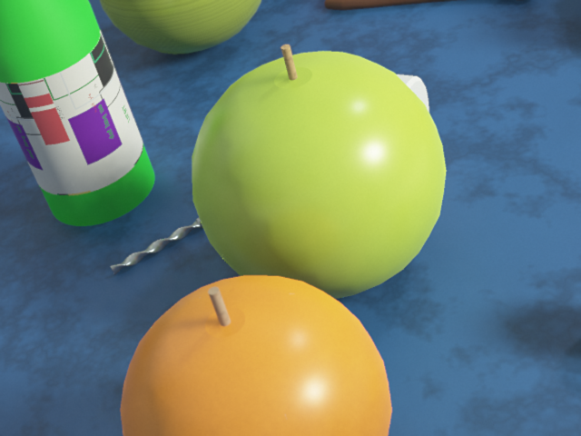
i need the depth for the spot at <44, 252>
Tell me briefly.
Close to 36.4 centimeters.
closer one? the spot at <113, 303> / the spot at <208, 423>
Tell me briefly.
The spot at <208, 423> is nearer.
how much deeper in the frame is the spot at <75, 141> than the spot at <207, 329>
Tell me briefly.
About 12.1 centimeters.
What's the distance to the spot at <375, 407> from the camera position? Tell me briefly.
The depth is 22.7 centimeters.
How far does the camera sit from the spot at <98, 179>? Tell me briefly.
That's 35.8 centimeters.
